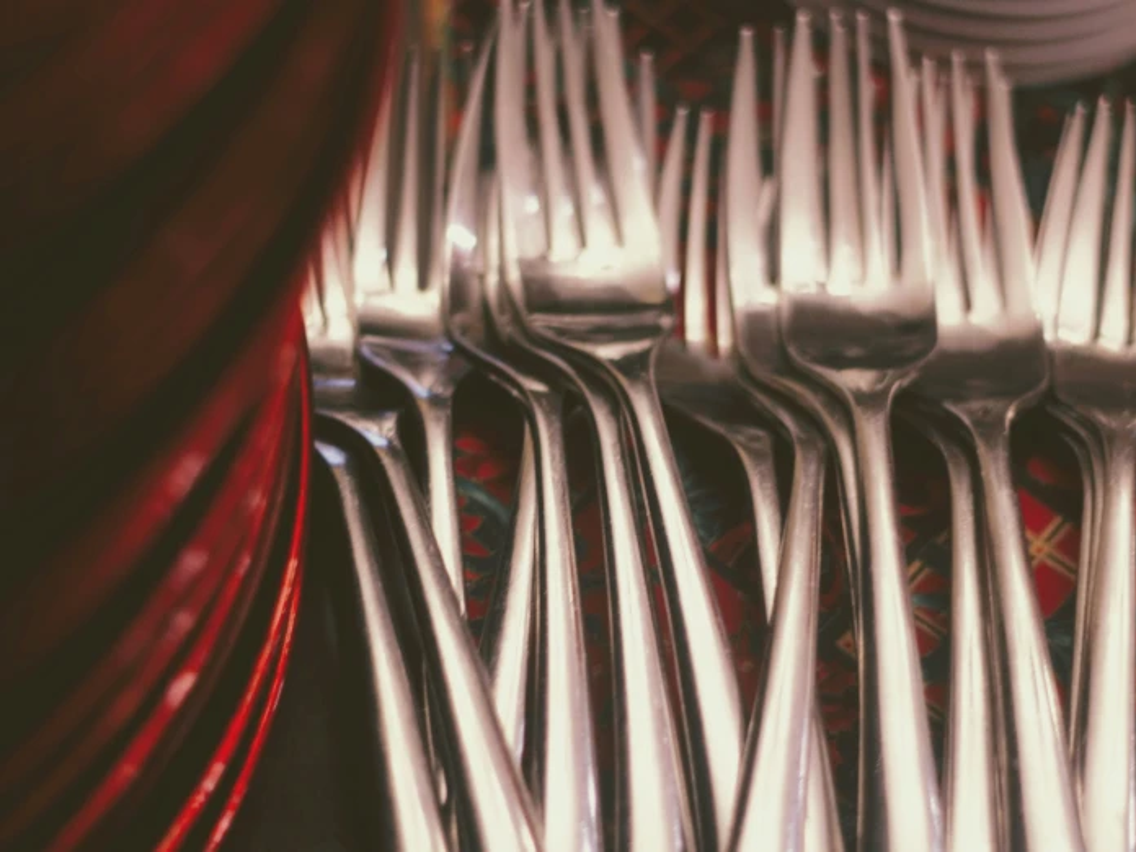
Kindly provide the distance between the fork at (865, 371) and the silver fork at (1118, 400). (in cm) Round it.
4

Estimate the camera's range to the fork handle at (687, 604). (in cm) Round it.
22

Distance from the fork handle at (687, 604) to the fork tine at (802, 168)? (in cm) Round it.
9

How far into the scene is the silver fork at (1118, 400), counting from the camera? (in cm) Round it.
26

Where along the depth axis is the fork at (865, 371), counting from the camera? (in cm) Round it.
25

